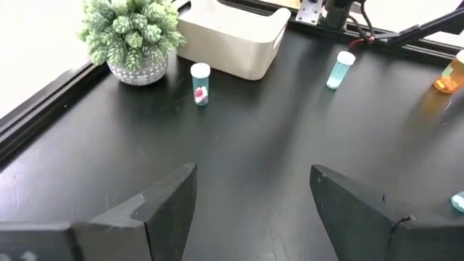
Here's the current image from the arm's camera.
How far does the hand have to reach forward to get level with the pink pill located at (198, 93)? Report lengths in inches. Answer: 9.9 inches.
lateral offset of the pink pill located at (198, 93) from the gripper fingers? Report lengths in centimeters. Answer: Left 6.4 centimeters.
